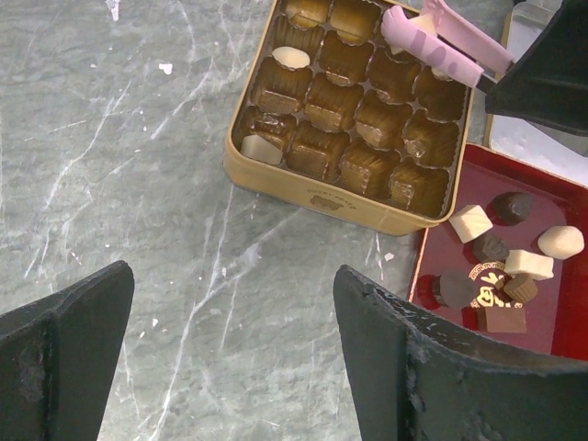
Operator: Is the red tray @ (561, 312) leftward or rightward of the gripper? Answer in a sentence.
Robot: For alignment with the red tray @ (561, 312), the direction of travel is right.
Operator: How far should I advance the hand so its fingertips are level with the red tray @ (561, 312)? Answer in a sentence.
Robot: Measured along the approach axis, the fingertips are short of the red tray @ (561, 312) by 8.4 centimetres.
